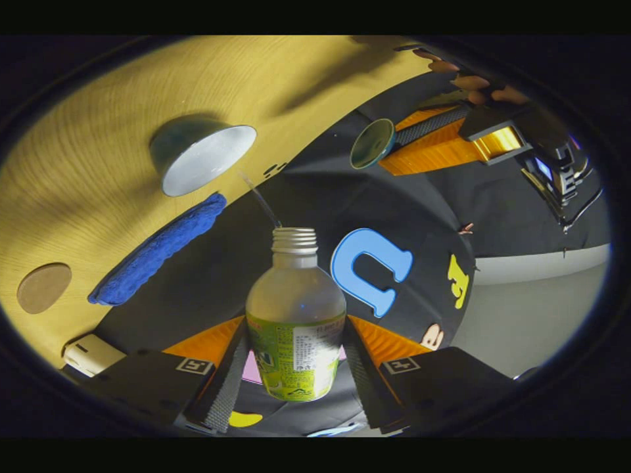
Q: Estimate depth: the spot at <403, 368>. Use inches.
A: roughly 2.6 inches
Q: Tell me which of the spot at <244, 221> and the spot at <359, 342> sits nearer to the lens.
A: the spot at <359, 342>
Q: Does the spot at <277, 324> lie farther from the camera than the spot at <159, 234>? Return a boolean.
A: false
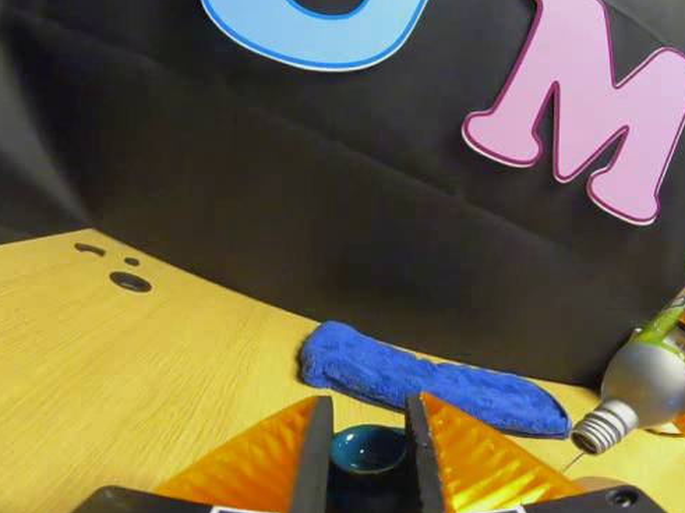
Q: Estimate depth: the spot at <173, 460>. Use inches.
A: roughly 9.8 inches
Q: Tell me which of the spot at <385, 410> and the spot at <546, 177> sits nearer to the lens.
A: the spot at <385, 410>
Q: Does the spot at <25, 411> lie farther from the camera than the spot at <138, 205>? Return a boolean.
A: false
